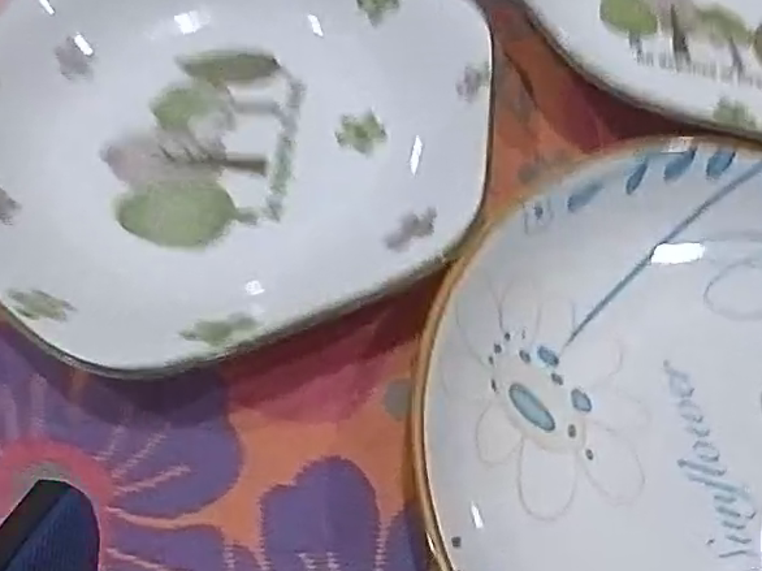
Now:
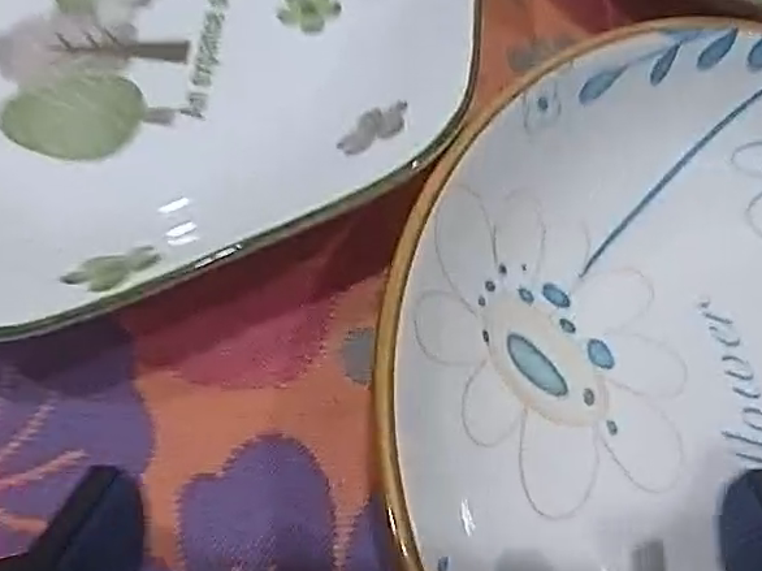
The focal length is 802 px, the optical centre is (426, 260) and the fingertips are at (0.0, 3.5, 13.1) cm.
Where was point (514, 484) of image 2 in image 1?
[513, 493]
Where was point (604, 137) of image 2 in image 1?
[588, 235]
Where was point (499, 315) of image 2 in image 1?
[504, 370]
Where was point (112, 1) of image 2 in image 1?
[204, 122]
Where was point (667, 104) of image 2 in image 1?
[640, 208]
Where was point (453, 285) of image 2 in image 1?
[469, 347]
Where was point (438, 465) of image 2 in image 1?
[456, 478]
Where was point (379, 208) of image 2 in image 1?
[414, 291]
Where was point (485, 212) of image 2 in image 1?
[495, 293]
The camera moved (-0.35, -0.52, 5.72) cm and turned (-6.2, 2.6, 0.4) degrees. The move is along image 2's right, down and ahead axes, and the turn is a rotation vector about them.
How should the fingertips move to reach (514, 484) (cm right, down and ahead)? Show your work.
In image 1: (513, 493)
Lens distortion: small
With the camera's turn undone = (513, 493) rotated by (6.2, -2.6, -0.4) degrees = (476, 400)
Parallax in y = 400 - 484 = -84 px
Pixels from centre = 400 - 260 = 140 px
Depth = (focal length × move down - pixels from centre × move ahead) / parallax = (802 × (-0.52) - 140 × 5.72) / (-84) = (-417.04 - 800.8) / (-84) = -1217.84 / (-84) = 14.5 cm
Right of the camera ≈ 1.6 cm
Down from the camera ≈ 4.2 cm
Offset = (right, down, depth) - fingertips = (1.6, 4.2, 14.5) - (0.0, 3.5, 13.1) = (1.6, 0.7, 1.4) cm
If I closed now, would that point be between the fingertips? maybe
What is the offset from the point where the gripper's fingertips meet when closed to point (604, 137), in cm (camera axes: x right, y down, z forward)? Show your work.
In image 1: (588, 235)
Lens distortion: small
With the camera's turn undone = (588, 235) rotated by (6.2, -2.6, -0.4) degrees = (551, 147)
Parallax in x = 551 - 604 = -53 px
Pixels from centre = 551 - 426 = 125 px
Depth = (focal length × move right - pixels from centre × move ahead) / parallax = (802 × (-0.35) - 125 × 5.72) / (-53) = (-280.7 - 715) / (-53) = -995.7 / (-53) = 18.8 cm
Right of the camera ≈ 4.3 cm
Down from the camera ≈ -3.0 cm
Offset = (right, down, depth) - fingertips = (4.3, -3.0, 18.8) - (0.0, 3.5, 13.1) = (4.3, -6.5, 5.7) cm
If I closed now, would that point be between the fingertips? no
